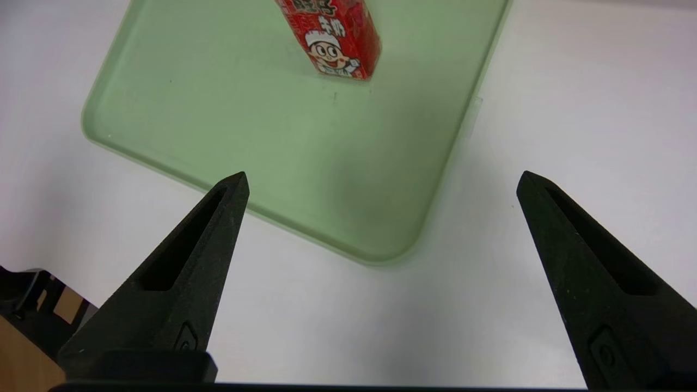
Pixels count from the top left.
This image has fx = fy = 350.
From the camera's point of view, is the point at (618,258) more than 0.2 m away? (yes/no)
no

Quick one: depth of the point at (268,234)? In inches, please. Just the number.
11.4

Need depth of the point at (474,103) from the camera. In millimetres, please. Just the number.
255

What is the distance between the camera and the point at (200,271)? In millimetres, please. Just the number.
82

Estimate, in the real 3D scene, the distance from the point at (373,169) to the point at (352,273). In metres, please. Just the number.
0.080

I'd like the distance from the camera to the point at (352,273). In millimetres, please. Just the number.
261

